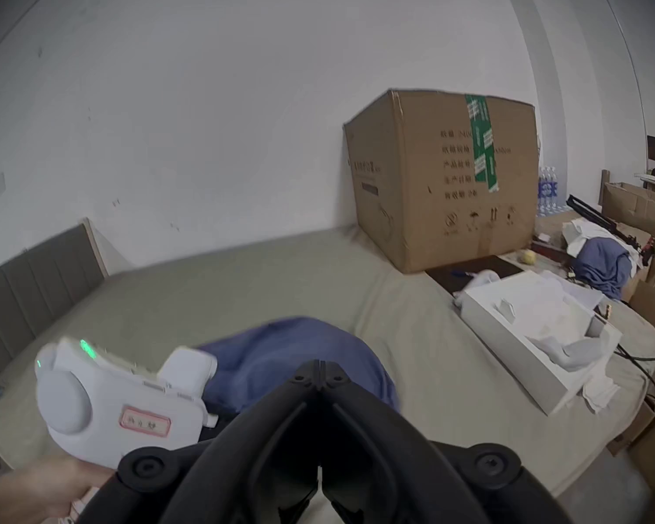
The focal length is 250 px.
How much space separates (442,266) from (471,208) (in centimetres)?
18.8

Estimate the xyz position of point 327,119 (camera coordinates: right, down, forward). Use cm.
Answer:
(0.6, -66.6, 104.6)

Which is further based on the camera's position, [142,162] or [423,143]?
[142,162]

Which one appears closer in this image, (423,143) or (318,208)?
(423,143)

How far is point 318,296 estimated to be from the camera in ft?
2.07

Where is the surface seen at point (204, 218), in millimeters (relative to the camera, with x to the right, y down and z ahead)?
(-614, -218, 1134)

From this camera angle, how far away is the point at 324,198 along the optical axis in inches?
46.76

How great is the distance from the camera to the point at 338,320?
0.52m

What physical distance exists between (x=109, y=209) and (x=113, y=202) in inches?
1.94

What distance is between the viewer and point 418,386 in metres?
0.34

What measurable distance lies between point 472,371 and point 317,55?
1317mm

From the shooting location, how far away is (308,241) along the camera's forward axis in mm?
1071

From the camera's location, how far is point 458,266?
0.67 m

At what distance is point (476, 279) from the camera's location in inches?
19.98

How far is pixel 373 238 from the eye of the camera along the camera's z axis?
38.30 inches

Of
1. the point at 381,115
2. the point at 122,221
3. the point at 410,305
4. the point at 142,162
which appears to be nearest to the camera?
the point at 410,305

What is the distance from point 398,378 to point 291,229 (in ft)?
3.19

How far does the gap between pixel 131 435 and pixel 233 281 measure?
726 mm

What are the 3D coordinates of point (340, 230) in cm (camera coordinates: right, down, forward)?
(6.2, -14.8, 117.1)

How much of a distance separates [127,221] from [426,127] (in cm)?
144.7

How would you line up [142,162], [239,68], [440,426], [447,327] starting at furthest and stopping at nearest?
[142,162]
[239,68]
[447,327]
[440,426]

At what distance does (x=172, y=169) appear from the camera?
1.02 m

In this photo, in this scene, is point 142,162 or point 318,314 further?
point 142,162
